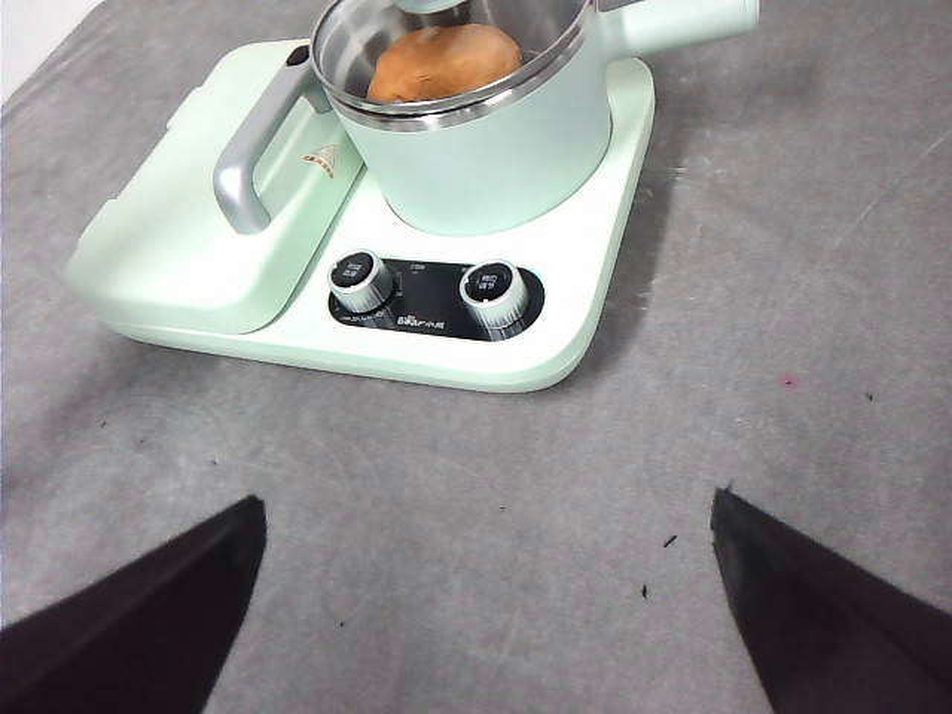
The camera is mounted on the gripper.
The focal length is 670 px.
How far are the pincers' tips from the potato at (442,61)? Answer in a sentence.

The gap from the gripper tips to the potato at (442,61) is around 29.8 centimetres.

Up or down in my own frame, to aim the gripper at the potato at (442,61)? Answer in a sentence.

In the gripper's own frame, pointing straight at the potato at (442,61) requires the gripper to move up.

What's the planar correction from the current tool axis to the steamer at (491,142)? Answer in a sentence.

In the end effector's frame, pointing the fingers straight at the steamer at (491,142) calls for a shift of 0.2 centimetres right and 4.9 centimetres up.

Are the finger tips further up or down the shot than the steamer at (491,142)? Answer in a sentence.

The finger tips are further down in the shot.

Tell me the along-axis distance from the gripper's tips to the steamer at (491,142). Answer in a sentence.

The steamer at (491,142) lies ahead of the gripper tips, along the gripper axis, by 25.5 centimetres.

